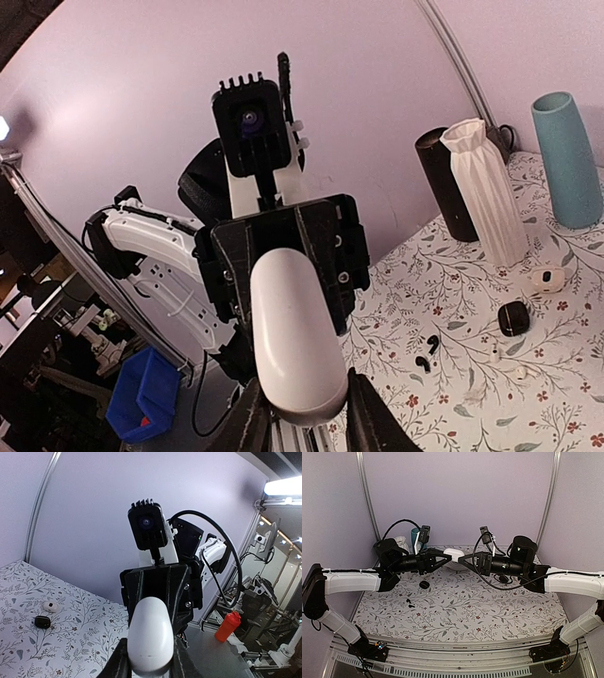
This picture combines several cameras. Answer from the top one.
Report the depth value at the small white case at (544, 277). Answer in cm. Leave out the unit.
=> 36.9
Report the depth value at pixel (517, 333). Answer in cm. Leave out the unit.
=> 35.0
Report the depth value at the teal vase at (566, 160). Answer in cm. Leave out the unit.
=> 35.3
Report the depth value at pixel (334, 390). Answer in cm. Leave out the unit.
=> 7.4
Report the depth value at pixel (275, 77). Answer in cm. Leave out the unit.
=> 61.9
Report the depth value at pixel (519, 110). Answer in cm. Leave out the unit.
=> 59.9
